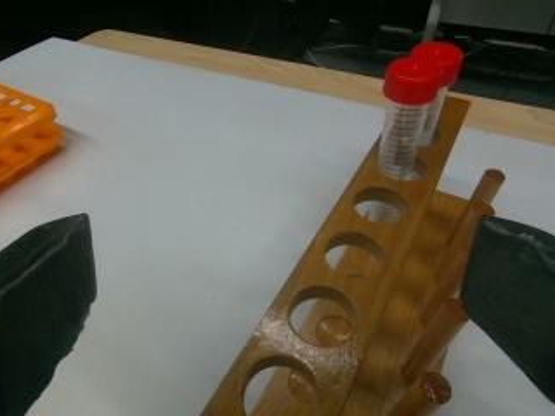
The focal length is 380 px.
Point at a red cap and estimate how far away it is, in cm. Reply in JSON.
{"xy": [411, 85], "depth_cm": 14.4}
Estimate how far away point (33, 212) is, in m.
0.302
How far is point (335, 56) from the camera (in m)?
1.819
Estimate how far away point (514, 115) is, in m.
0.375
